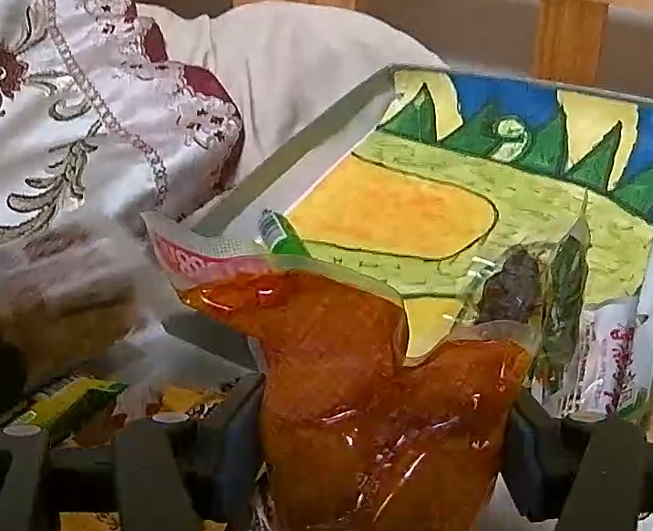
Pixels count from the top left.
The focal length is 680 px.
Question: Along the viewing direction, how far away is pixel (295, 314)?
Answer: 5.3 inches

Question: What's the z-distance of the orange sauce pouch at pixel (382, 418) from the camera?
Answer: 4.7 inches

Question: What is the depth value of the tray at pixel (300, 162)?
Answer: 16.2 inches

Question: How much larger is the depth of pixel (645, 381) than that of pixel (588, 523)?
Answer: 5.7 inches

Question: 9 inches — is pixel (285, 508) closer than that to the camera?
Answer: yes

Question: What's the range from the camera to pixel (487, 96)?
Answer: 17.1 inches

